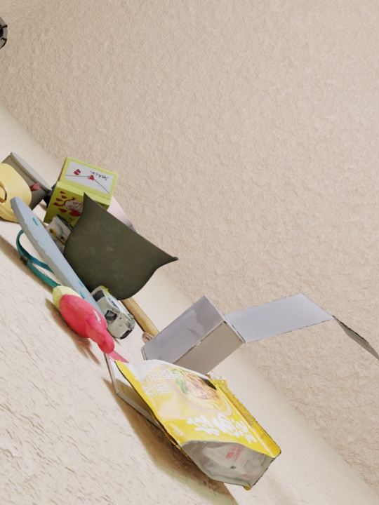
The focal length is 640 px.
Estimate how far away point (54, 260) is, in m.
1.026
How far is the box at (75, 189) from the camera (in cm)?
139.9
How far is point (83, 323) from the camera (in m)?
0.922
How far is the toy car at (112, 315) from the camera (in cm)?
113.8
